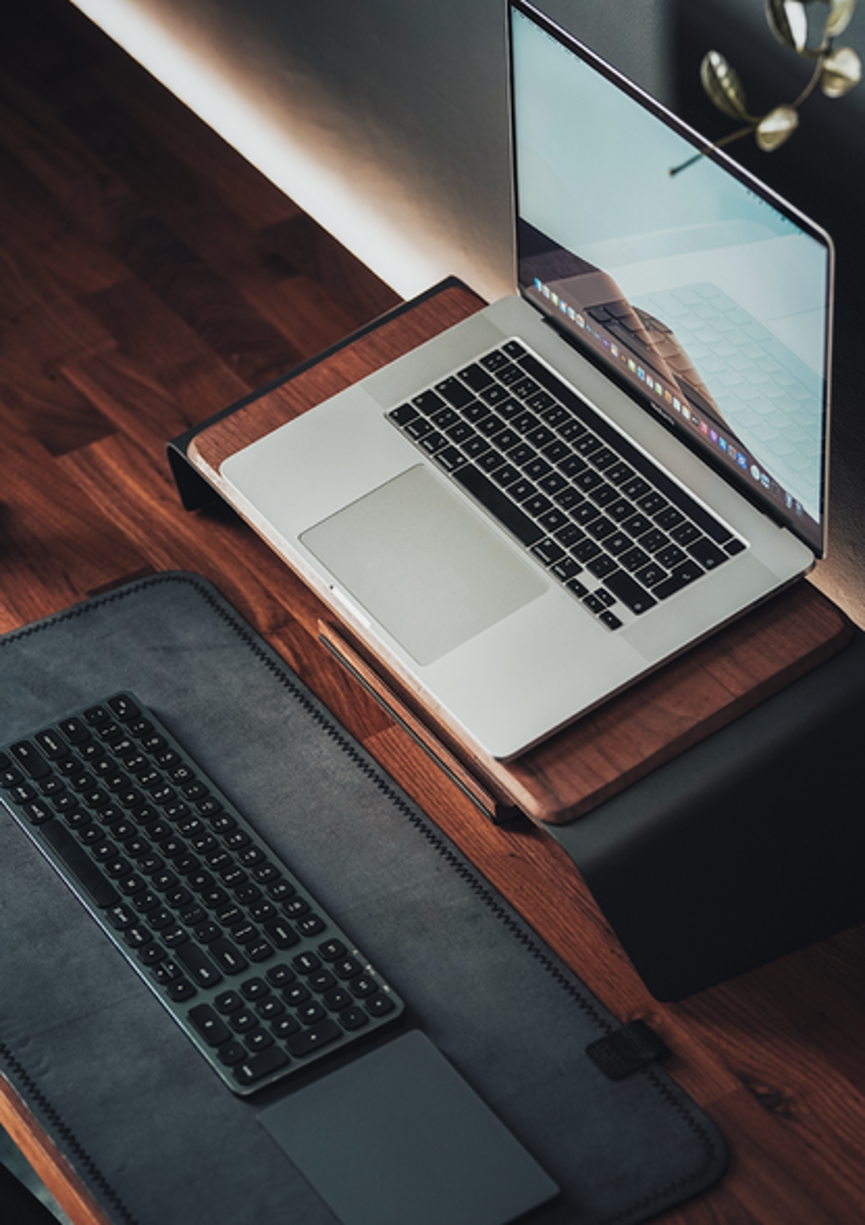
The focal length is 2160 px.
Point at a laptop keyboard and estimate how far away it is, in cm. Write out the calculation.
Position in the image: (564, 483)
Edges: (439, 383), (689, 583)
Span in the image = √((689 − 439)² + (583 − 383)²) = 320 px
Actual span ≈ 21.9 cm
Distance = focal length × actual span / span in the image = 2160 × 21.9 / 320 = 147.8 cm
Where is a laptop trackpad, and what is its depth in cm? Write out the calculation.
Position in the image: (423, 564)
Edges: (327, 518), (516, 608)
Span in the image = √((516 − 327)² + (608 − 518)²) = 209 px
Actual span ≈ 14.2 cm
Distance = focal length × actual span / span in the image = 2160 × 14.2 / 209 = 146.8 cm
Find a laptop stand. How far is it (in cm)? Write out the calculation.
Position in the image: (599, 735)
Edges: (275, 385), (818, 934)
Span in the image = √((818 − 275)² + (934 − 385)²) = 772 px
Actual span ≈ 50.4 cm
Distance = focal length × actual span / span in the image = 2160 × 50.4 / 772 = 141.0 cm
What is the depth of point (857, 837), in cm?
140.9
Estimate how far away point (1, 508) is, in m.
1.703
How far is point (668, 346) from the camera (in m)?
1.433
